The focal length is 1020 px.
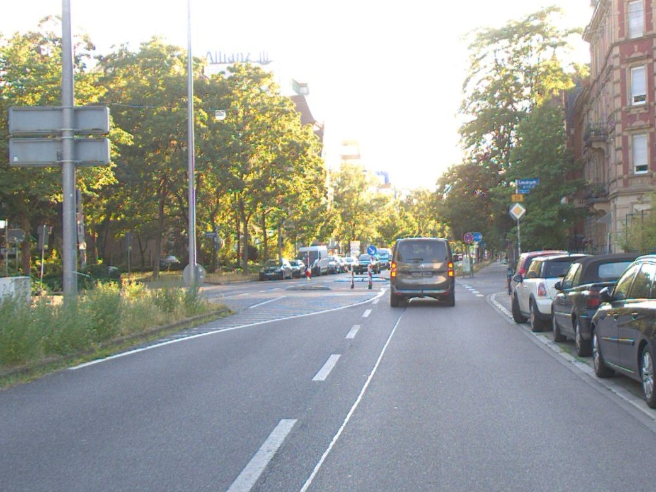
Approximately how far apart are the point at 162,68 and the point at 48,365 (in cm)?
5331

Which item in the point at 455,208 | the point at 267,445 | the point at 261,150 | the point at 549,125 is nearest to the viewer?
the point at 267,445

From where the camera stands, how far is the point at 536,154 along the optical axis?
66654mm

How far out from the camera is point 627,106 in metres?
54.4

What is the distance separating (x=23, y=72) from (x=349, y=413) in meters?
40.9

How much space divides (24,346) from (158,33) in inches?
2190

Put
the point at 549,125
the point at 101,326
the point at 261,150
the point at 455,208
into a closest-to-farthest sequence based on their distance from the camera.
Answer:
1. the point at 101,326
2. the point at 549,125
3. the point at 261,150
4. the point at 455,208

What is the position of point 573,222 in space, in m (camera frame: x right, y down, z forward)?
(16.20, -1.52, 66.20)

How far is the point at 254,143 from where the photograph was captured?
69459 millimetres

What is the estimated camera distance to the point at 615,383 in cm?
1198

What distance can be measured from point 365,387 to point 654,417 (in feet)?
12.0

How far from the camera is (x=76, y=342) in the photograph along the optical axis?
49.7ft

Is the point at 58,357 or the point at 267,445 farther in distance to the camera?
the point at 58,357

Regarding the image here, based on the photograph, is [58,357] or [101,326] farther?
[101,326]

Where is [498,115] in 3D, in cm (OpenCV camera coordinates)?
(1230, -898, 7262)

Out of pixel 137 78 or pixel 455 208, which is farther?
pixel 455 208

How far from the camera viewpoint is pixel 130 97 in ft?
208

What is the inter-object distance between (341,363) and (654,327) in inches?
234

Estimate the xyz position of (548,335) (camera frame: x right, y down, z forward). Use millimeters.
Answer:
(4177, 1614, 18999)

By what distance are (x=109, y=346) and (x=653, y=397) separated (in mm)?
9484

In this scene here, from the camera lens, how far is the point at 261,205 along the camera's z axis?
79.6m

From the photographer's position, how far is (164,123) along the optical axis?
62.8m

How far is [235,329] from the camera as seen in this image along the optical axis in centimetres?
2121
